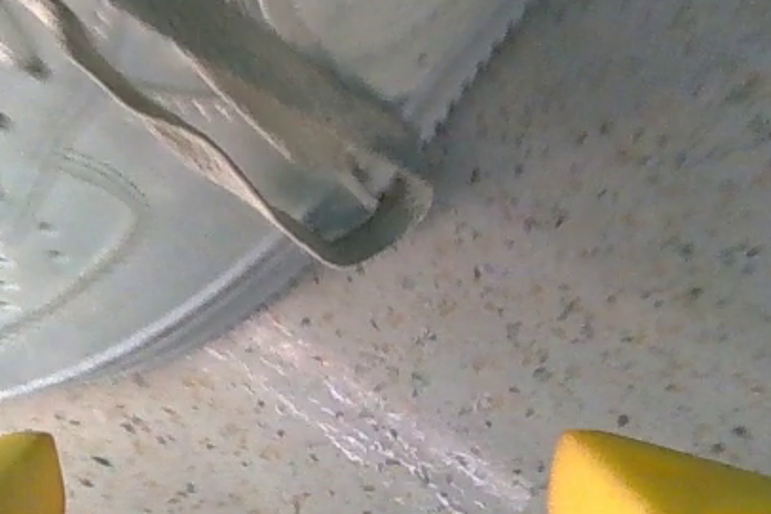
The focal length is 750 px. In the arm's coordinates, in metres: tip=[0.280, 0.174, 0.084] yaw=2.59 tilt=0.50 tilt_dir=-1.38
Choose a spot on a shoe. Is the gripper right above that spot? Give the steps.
Shoe: at (35, 156)
Spot straight below the gripper: (423, 316)
Error right in the image ≈ -0.052 m
Error up in the image ≈ 0.039 m
Image right, in the arm's axes = (cos(yaw), sin(yaw)) = (cos(2.59), sin(2.59)) = (-0.852, 0.524)
Image up, in the arm's axes = (-sin(yaw), cos(yaw)) = (-0.524, -0.852)
Move = error right × image right + error up × image up = -0.052 × (-0.852, 0.524) + 0.039 × (-0.524, -0.852) = (0.024, -0.060) m
New position = tip + move = (0.280, 0.174) + (0.024, -0.060) = (0.304, 0.114) m
Distance to move = √(0.024² + (-0.060)²) = 0.065 m
Lined up (within 0.02 m)? 0.065 ≥ 0.02, so no
